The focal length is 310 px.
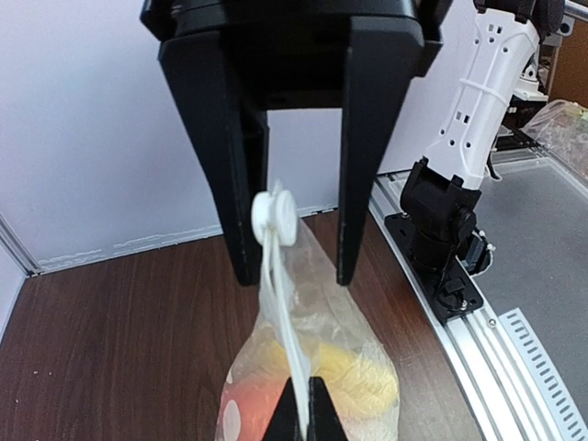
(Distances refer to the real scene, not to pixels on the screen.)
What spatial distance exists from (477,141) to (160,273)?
46.5cm

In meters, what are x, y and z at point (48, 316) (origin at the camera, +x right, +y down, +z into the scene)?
(-0.432, 0.147, 0.391)

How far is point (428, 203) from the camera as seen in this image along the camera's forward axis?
31.4 centimetres

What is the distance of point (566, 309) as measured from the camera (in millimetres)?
319

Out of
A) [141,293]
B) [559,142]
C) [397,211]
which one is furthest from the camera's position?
[559,142]

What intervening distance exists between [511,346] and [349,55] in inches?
15.17

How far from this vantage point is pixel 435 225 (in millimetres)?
312

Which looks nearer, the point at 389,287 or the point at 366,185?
the point at 366,185

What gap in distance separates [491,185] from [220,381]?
579 mm

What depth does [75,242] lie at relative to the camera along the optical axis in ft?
1.67

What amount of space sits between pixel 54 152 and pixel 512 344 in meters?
0.73

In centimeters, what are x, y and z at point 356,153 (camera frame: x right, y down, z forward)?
(1.5, -2.1, 8.1)

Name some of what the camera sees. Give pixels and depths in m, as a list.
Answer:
- zipper (282, 303): 0.091 m
- white round slider (274, 219): 0.084 m

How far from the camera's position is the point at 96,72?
0.34 meters

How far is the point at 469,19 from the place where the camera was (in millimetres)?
386

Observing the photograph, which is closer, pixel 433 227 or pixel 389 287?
pixel 433 227

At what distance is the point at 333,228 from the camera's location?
492 millimetres

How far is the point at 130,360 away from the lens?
338 mm
